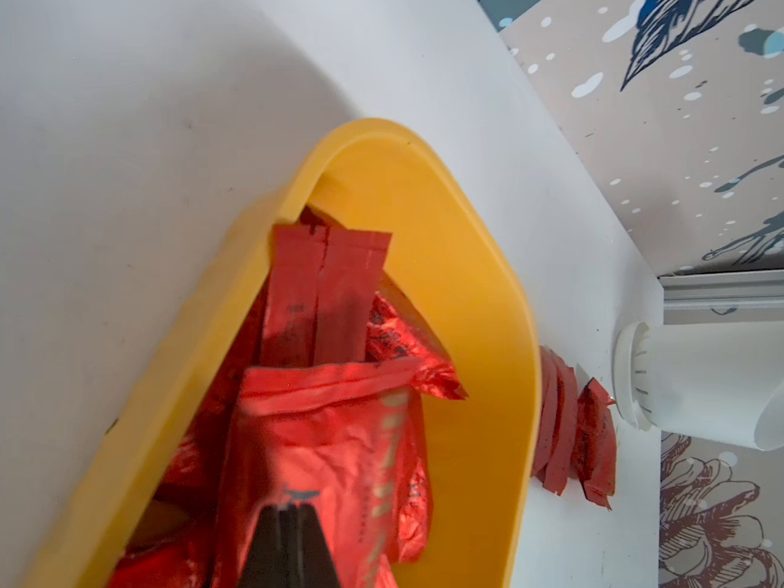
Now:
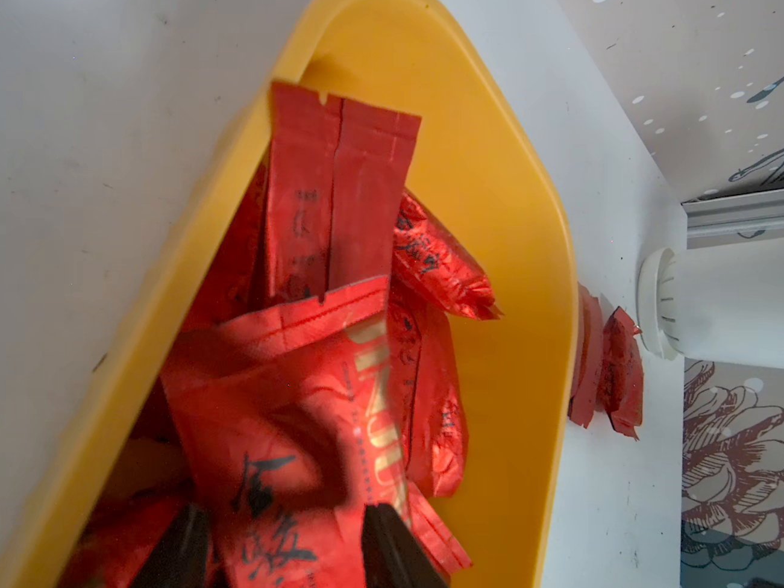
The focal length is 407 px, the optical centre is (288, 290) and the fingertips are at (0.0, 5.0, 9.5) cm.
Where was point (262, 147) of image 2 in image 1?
[266, 273]
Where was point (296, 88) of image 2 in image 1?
[292, 227]
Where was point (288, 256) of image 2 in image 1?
[279, 357]
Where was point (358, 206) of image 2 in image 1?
[340, 314]
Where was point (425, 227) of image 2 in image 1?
[395, 323]
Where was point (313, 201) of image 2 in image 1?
[301, 312]
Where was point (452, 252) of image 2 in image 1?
[419, 344]
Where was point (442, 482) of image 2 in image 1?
[406, 548]
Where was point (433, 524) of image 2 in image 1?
out of view
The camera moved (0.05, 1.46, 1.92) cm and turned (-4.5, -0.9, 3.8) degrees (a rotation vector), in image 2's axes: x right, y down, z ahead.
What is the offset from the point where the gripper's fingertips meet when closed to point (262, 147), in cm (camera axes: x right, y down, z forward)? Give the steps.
Same point in image 1: (266, 273)
Lens distortion: small
Corrected for the turn = (266, 273) rotated by (4.5, 0.9, -3.8) degrees = (270, 242)
Shift in y = 242 - 147 = 95 px
Pixels from centre = 242 - 290 = -48 px
Depth = (focal length × move down - pixels from centre × move ahead) / shift = (407 × 1.46 - (-48) × 1.92) / 95 = (594.22 - (-92.16)) / 95 = 686.38 / 95 = 7.2 cm
Right of the camera = (x - centre x) × depth / focal length = (262 - 288) × 7.2 / 407 = -0.5 cm
Down from the camera = (y - centre y) × depth / focal length = (147 - 290) × 7.2 / 407 = -2.5 cm
Offset = (right, down, depth) - fingertips = (-0.5, -2.5, 7.2) - (0.0, 5.0, 9.5) = (-0.5, -7.5, -2.3) cm
Between the fingers? no
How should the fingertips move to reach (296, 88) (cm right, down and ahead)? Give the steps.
Same point in image 1: (292, 227)
Lens distortion: small
Corrected for the turn = (292, 227) rotated by (4.5, 0.9, -3.8) degrees = (293, 193)
Shift in y = 193 - 88 = 105 px
Pixels from centre = 193 - 290 = -97 px
Depth = (focal length × move down - pixels from centre × move ahead) / shift = (407 × 1.46 - (-97) × 1.92) / 105 = (594.22 - (-186.24)) / 105 = 780.46 / 105 = 7.4 cm
Right of the camera ≈ 0.1 cm
Down from the camera ≈ -3.4 cm
Offset = (right, down, depth) - fingertips = (0.1, -3.4, 7.4) - (0.0, 5.0, 9.5) = (0.1, -8.4, -2.1) cm
Between the fingers? no
